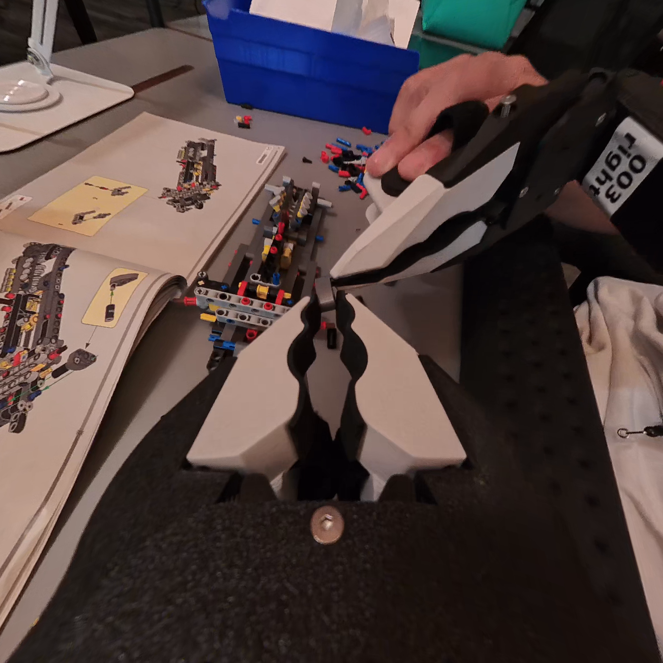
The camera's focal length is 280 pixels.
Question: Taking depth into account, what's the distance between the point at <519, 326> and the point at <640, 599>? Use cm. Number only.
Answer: 16.5

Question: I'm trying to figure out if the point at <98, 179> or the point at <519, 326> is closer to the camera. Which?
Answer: point at <519, 326>

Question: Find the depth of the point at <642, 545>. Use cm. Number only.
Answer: 17.4

